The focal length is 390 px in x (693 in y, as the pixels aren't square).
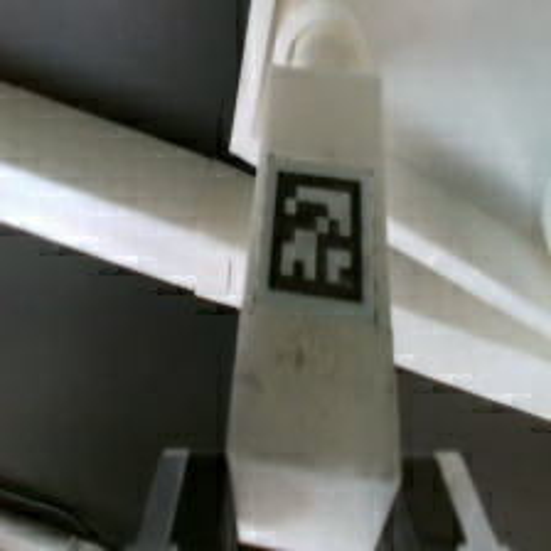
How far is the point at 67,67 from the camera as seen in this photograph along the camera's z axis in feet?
0.563

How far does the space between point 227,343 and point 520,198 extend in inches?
6.12

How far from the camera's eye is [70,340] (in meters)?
0.255

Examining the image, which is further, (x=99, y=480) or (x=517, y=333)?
(x=99, y=480)

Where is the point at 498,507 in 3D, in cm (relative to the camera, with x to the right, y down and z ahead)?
(14.9, 9.1, 26.6)

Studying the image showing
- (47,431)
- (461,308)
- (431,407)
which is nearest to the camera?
(461,308)

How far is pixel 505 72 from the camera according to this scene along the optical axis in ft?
0.471

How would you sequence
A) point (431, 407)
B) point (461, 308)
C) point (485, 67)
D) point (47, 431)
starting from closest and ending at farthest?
point (485, 67) → point (461, 308) → point (431, 407) → point (47, 431)

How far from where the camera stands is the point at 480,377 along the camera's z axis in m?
0.171

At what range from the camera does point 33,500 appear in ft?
1.203

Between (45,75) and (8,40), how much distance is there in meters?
0.016

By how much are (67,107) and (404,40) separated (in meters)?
0.147

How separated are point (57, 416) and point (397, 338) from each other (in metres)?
0.259

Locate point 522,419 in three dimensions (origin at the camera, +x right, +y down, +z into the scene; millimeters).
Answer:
(141, 48, 225)

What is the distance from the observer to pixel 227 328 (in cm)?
22.9

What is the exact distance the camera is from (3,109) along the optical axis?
171 millimetres

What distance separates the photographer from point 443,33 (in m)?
0.141

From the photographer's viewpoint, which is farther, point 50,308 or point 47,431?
point 47,431

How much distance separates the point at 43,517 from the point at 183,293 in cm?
26.4

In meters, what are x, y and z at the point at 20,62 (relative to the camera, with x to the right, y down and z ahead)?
(-0.115, -0.052, 0.173)

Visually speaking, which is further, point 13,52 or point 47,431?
point 47,431

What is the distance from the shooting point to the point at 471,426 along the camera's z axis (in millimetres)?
234

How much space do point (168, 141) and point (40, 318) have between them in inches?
5.23
